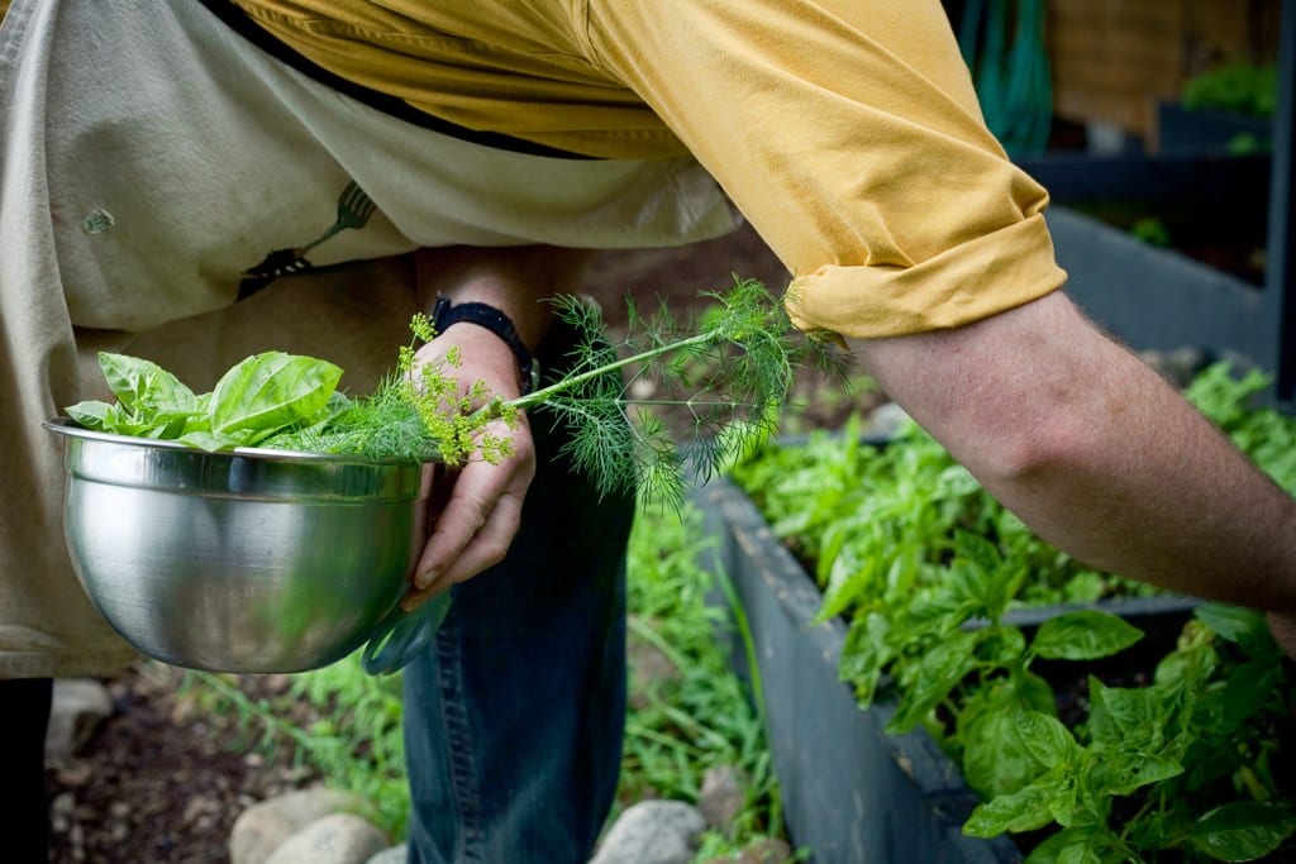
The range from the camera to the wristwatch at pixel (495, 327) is 140.9 centimetres.
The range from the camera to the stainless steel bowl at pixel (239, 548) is 113.7 centimetres.
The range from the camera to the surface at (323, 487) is 114.0 centimetres.
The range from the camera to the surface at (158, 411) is 118.0 centimetres.
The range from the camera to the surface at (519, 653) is 156.7 centimetres.
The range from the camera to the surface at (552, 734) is 158.1 centimetres.
